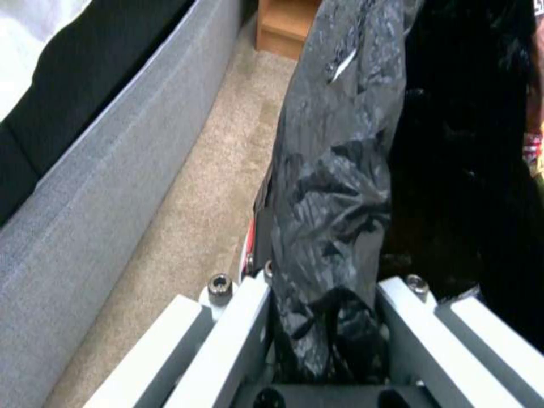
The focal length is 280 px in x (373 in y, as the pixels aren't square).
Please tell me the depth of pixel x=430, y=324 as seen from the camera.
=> approx. 7.4 cm
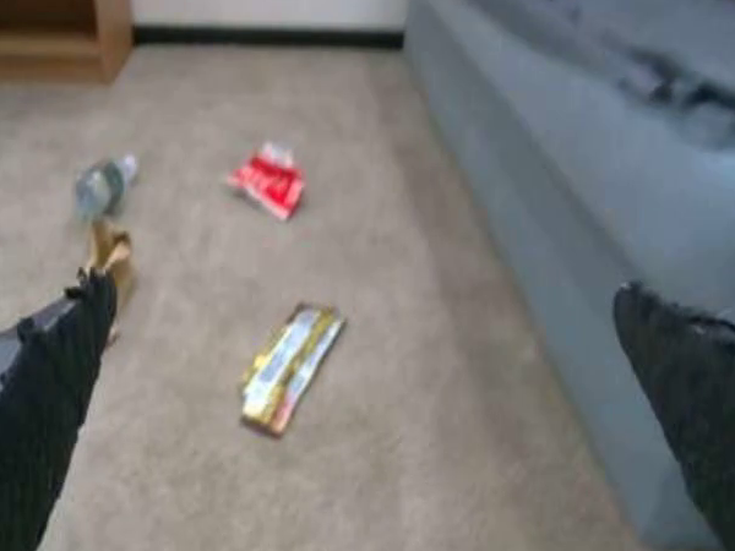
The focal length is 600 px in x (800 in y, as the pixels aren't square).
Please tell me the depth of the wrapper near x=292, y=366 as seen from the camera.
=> approx. 71.9 cm
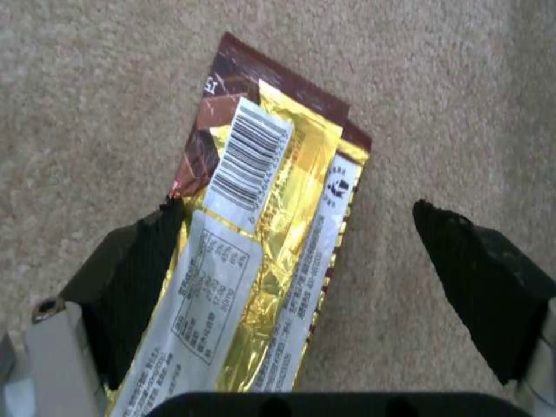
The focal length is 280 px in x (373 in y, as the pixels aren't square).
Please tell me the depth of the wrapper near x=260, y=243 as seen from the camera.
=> approx. 12.0 cm
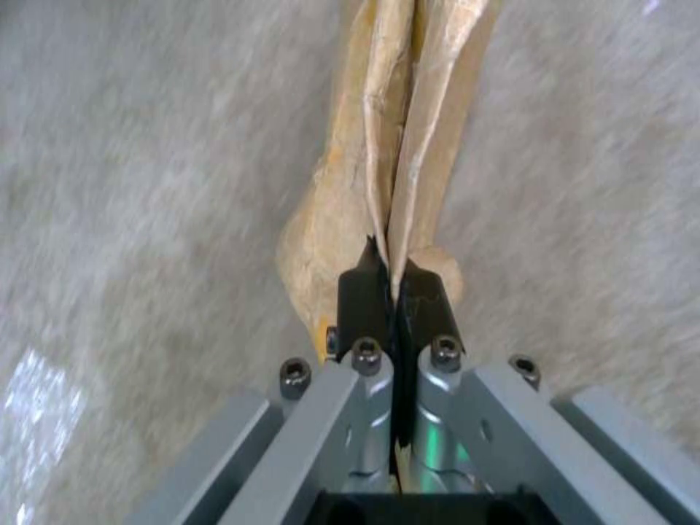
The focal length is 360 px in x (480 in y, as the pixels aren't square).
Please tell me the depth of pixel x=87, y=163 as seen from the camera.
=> approx. 22.6 cm
